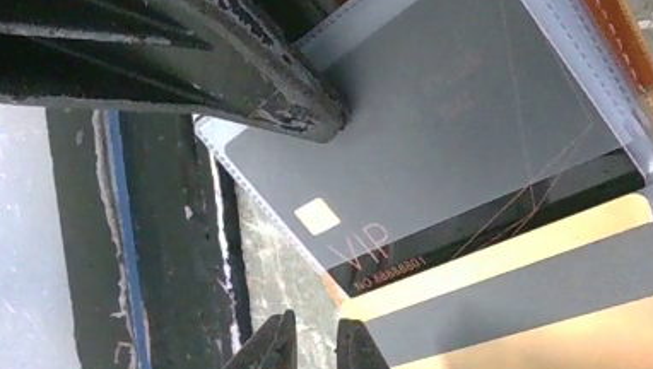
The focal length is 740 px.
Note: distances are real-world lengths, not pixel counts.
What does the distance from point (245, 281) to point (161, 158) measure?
0.061m

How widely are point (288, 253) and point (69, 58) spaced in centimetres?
9.7

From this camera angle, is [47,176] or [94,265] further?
[47,176]

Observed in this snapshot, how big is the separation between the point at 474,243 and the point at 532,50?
44 mm

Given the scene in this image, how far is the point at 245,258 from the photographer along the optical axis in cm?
24.6

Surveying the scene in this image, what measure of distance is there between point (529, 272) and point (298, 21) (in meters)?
0.069

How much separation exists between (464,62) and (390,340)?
7.1 cm

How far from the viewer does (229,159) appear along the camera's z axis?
0.608 feet

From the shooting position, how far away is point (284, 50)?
0.470 ft

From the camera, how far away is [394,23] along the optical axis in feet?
0.467

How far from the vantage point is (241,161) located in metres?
0.184

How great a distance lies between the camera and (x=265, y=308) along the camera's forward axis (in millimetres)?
239

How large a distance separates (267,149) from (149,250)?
0.127 meters

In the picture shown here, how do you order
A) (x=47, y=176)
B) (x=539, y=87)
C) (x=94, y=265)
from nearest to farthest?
(x=539, y=87) < (x=94, y=265) < (x=47, y=176)

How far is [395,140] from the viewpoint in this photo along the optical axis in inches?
6.19

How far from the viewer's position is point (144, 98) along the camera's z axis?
0.157m

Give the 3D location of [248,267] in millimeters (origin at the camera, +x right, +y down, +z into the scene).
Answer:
(-26, 28, 244)

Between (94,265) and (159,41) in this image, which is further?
(94,265)

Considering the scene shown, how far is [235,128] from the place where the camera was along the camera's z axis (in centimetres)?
18.0

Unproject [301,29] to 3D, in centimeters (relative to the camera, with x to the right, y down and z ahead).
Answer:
(-0.5, -3.1, 15.3)

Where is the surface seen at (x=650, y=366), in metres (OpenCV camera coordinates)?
(0.059, 0.033, 0.132)

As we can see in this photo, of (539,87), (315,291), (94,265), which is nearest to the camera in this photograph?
(539,87)

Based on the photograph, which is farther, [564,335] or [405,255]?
[405,255]
